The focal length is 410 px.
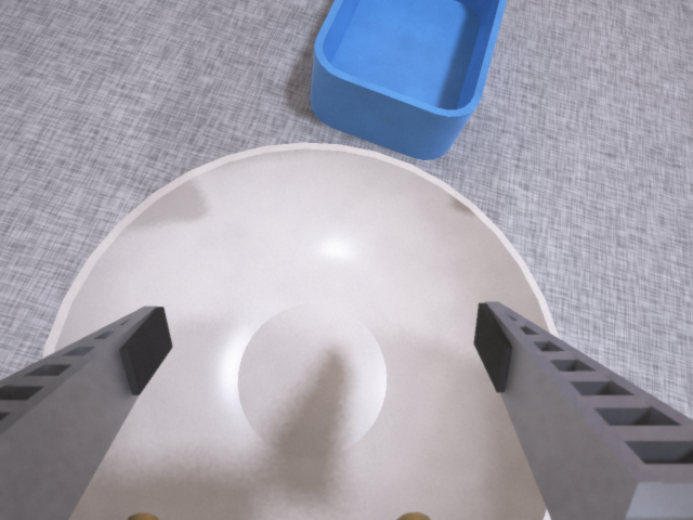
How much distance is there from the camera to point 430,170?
0.243 metres

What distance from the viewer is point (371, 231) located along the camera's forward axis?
0.637ft

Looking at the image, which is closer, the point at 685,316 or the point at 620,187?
the point at 685,316

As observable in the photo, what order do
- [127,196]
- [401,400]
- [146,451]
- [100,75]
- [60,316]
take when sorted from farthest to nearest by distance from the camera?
[100,75] → [127,196] → [401,400] → [146,451] → [60,316]

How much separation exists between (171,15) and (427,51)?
6.50 inches

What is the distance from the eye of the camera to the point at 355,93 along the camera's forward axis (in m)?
0.212

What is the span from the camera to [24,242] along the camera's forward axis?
19.6 centimetres

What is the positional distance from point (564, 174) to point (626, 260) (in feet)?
0.207

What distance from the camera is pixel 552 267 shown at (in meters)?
0.233

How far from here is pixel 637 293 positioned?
235 millimetres

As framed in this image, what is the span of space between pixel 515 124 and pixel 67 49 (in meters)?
0.276

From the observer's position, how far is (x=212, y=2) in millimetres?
263

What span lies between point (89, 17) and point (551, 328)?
30.4cm

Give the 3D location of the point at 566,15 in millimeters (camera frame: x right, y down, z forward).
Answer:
(167, -185, 308)

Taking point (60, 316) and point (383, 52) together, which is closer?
point (60, 316)

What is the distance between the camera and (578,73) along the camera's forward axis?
0.289m

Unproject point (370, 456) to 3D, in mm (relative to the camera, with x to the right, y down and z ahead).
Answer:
(11, 88, 181)
